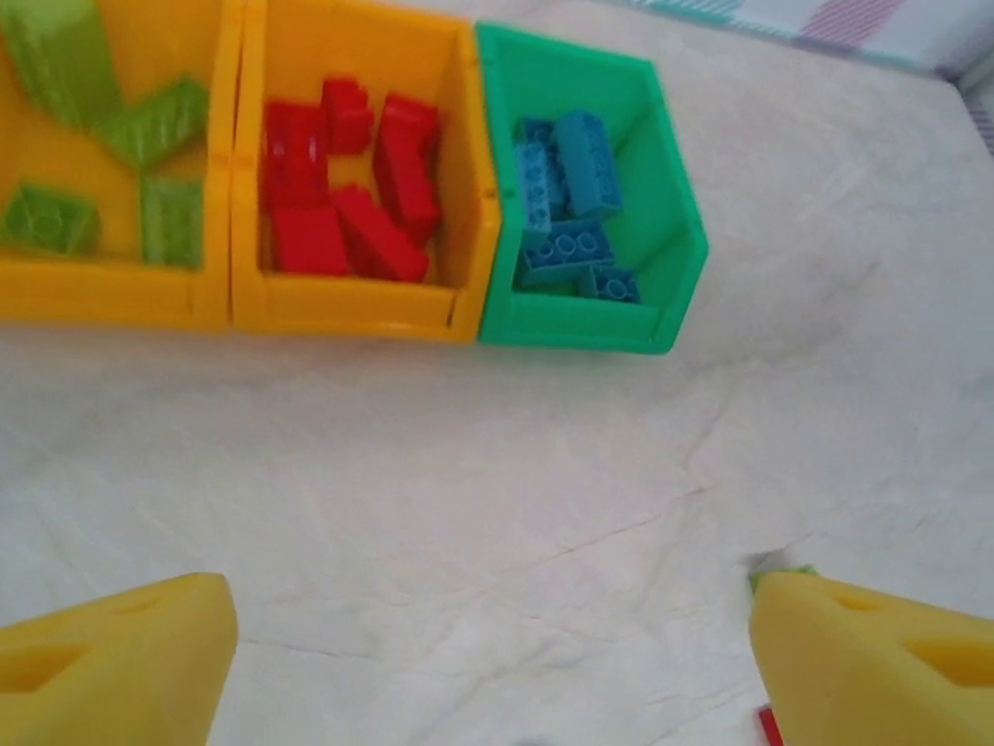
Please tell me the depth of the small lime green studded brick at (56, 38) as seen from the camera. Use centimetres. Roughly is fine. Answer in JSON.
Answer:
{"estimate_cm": 28}
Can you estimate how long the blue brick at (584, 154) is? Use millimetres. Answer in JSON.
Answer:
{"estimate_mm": 68}
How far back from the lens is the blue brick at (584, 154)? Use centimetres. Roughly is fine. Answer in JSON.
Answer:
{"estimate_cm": 37}
